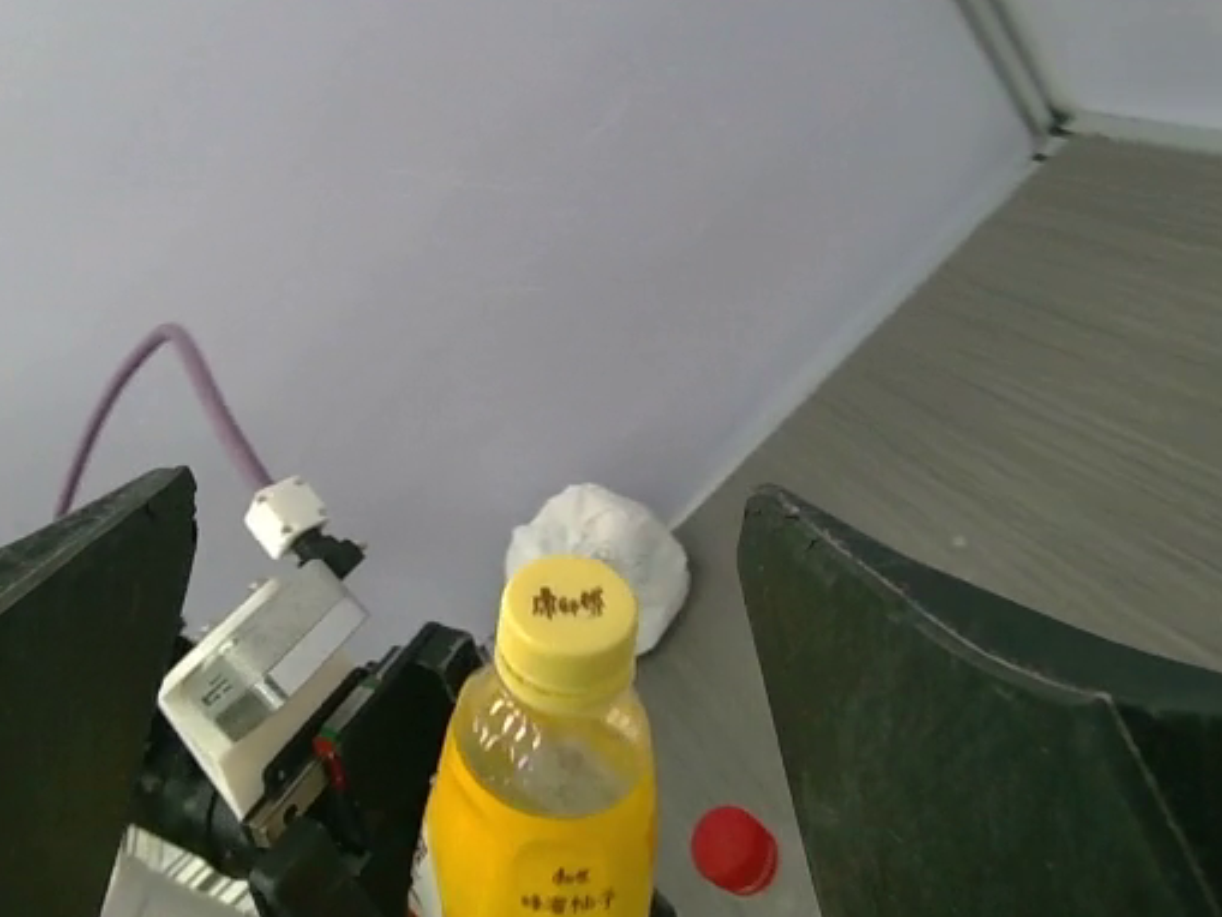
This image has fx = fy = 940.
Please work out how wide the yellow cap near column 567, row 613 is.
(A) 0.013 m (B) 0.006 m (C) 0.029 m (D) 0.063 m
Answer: C
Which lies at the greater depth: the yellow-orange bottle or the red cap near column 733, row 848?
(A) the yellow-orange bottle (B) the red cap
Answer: B
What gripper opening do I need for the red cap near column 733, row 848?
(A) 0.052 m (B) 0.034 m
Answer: B
